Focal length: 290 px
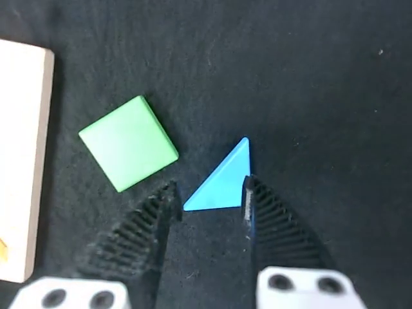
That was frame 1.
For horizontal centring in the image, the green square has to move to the right.
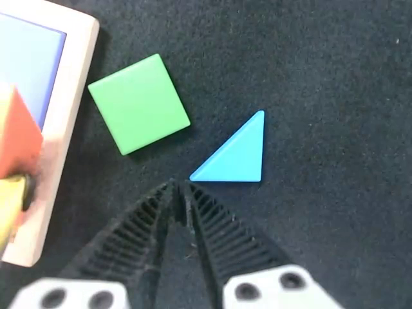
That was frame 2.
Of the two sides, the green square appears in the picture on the left.
